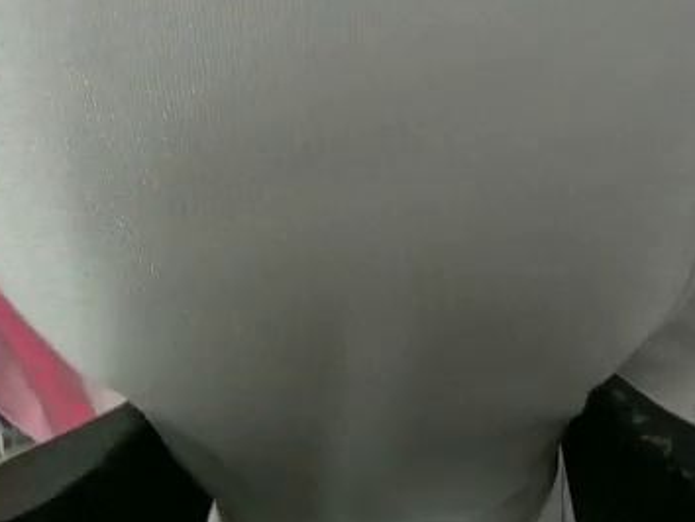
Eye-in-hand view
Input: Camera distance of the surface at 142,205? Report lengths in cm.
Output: 8.4
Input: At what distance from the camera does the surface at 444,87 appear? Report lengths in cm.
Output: 7.5
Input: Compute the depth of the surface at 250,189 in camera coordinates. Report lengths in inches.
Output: 3.2
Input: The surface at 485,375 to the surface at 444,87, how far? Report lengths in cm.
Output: 4.0
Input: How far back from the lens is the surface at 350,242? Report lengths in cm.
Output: 8.5
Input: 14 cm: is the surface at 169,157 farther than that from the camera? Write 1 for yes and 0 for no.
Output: 0
